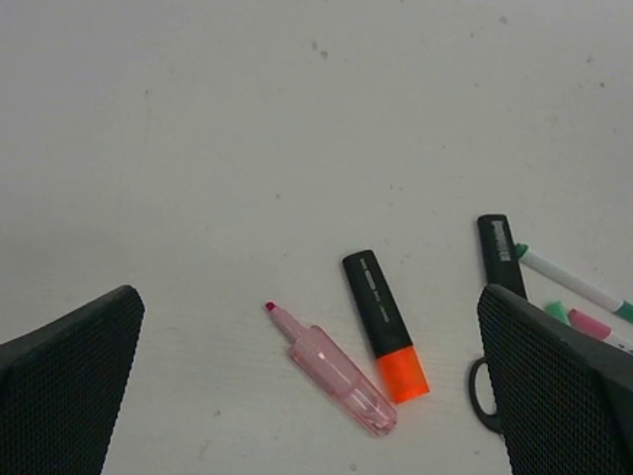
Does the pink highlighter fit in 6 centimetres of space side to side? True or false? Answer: True.
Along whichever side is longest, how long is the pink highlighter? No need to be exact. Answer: ~11 centimetres.
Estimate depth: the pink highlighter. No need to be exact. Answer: ~36 centimetres.
